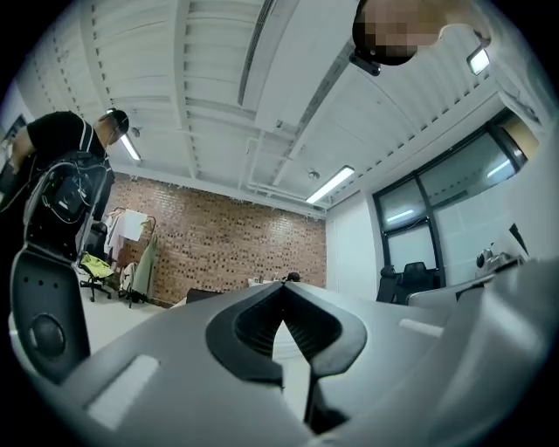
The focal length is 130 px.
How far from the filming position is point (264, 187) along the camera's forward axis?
8.611ft

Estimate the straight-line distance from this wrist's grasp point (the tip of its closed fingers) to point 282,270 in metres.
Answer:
2.665

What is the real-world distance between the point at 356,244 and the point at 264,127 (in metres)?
2.455

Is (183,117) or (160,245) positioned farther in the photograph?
(160,245)

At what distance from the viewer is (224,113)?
1.394m

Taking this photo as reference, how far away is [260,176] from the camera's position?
8.649 ft

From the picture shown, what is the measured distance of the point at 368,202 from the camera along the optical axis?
224.0 centimetres

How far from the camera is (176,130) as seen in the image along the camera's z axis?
1364 mm

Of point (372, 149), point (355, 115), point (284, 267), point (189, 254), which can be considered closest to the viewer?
point (355, 115)

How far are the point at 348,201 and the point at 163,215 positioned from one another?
12.576 feet

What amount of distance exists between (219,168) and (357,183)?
2834 mm

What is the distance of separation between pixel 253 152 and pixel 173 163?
1.863 m

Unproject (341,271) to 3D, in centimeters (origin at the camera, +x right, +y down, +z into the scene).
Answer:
(126.5, 106.0, 248.8)

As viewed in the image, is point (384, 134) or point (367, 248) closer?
point (384, 134)

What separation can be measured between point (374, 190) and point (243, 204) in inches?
107.34

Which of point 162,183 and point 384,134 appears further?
point 162,183

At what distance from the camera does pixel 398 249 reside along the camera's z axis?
5.792 feet

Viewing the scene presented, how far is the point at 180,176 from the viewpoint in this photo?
2.366 meters

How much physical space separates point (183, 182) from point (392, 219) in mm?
4210

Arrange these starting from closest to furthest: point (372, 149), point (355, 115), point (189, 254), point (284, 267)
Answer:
point (355, 115) → point (372, 149) → point (189, 254) → point (284, 267)

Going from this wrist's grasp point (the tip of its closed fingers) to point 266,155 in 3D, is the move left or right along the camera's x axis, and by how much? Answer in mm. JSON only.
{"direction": "left", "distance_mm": 252}

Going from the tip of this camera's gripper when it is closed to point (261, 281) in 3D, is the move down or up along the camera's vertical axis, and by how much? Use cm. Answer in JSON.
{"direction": "down", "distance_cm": 107.2}

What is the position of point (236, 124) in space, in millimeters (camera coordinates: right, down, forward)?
(-650, -1409, 1608)

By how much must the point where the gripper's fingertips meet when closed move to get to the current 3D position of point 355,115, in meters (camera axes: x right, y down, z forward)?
(0.947, -1.415, 1.182)

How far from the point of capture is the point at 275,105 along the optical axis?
1089 mm

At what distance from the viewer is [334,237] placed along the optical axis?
114.88 inches

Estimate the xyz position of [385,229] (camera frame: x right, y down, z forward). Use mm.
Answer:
(1910, 150, 2032)
